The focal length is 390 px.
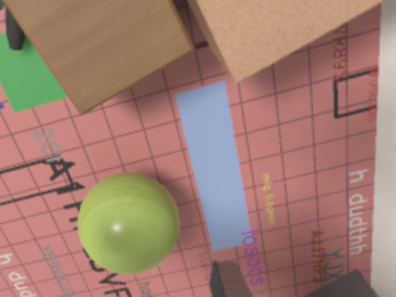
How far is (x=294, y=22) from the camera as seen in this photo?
0.146 metres

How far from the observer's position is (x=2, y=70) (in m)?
0.198

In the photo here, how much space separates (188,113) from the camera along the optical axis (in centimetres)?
22.3

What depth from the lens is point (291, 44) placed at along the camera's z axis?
149 millimetres

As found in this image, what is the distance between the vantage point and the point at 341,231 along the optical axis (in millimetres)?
272

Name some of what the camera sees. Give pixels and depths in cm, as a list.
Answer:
- ball (128, 223): 18.7 cm
- plug (10, 25): 18.2 cm
- block (98, 10): 14.6 cm

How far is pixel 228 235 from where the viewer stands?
262 millimetres

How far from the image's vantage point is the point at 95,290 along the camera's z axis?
0.884 feet
